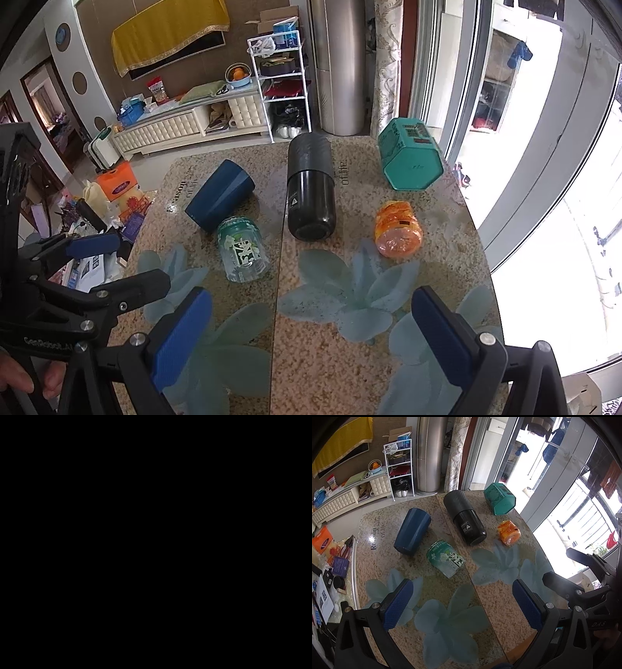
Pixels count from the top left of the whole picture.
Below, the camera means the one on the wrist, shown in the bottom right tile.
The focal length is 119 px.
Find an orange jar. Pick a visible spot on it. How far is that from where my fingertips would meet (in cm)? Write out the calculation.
Where the fingertips would meet: pixel (464, 576), depth ≈ 13.1 cm
Orange jar: pixel (508, 532), depth ≈ 33.8 cm
Ahead = object depth − fingertip depth = 33.8 − 13.1 = 20.7 cm
Right of the fingertips ≈ 13.3 cm
Down from the fingertips ≈ -7.5 cm
Distance = √(ahead² + right² + down²) = √(20.7² + 13.3² + (-7.5)²) = 25.7 cm
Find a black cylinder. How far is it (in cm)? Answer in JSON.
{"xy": [465, 520], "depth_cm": 31.7}
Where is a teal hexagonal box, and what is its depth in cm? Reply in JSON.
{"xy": [498, 498], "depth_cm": 38.0}
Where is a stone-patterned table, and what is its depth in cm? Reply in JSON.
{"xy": [496, 595], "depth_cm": 29.4}
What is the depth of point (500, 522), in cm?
43.6
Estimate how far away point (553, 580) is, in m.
0.097
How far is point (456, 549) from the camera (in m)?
0.343
